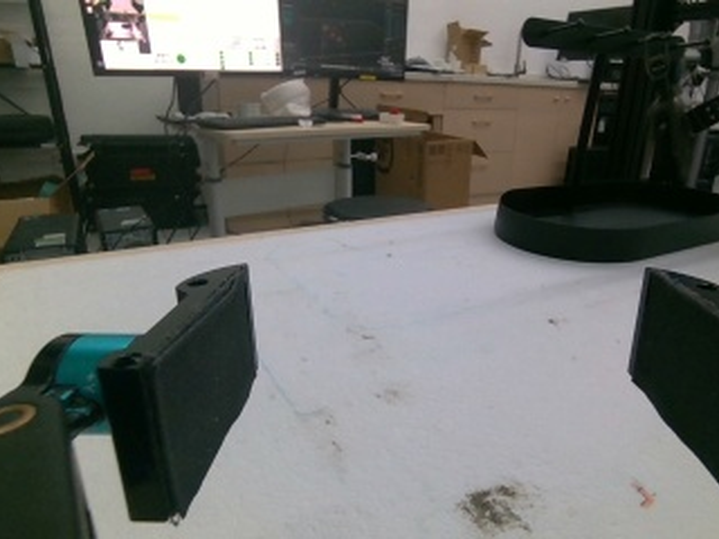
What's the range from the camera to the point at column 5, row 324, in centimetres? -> 30 centimetres
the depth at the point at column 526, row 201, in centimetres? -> 53 centimetres
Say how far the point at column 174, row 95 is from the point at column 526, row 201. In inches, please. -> 105 inches
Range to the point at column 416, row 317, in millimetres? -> 306 millimetres
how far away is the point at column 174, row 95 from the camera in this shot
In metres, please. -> 2.75 metres
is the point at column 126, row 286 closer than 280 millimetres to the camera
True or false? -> False
